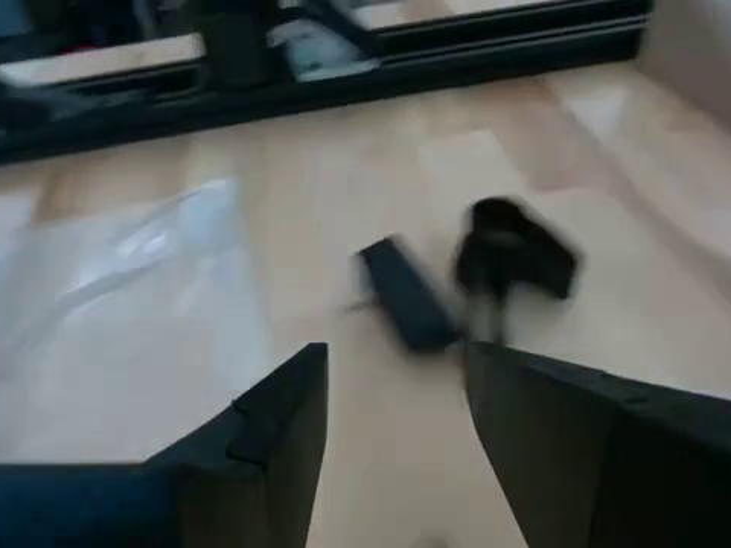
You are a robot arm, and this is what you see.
From where this photo was taken, how far away is pixel [130, 410] in inches?
=> about 6.9 inches
Tell me the distance from the viewpoint to pixel [405, 84]. Use inches.
=> about 12.9 inches
Is pixel [230, 442] or pixel [210, 411] the nearer one?
=> pixel [230, 442]
How far is pixel [549, 484] located from pixel [210, 411] in inches?
=> about 5.2 inches
How far from the camera would you say pixel [172, 87] is in inches?
=> about 13.5 inches
is pixel [233, 478] further away than 1 inch from cam
Answer yes or no.
=> yes
What's the distance from my viewpoint to pixel [549, 484] in inches?
=> about 2.7 inches
